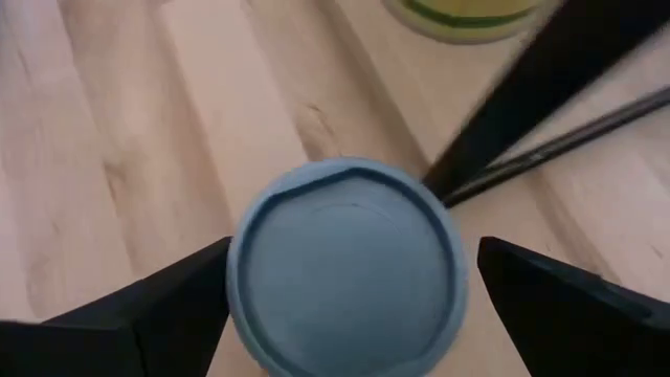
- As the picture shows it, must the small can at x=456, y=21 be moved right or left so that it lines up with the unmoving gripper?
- Left
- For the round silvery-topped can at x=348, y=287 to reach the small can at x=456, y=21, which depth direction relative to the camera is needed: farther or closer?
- Farther
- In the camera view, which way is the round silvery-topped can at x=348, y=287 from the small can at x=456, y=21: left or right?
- Left
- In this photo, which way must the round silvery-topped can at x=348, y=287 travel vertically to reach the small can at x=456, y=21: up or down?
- Up
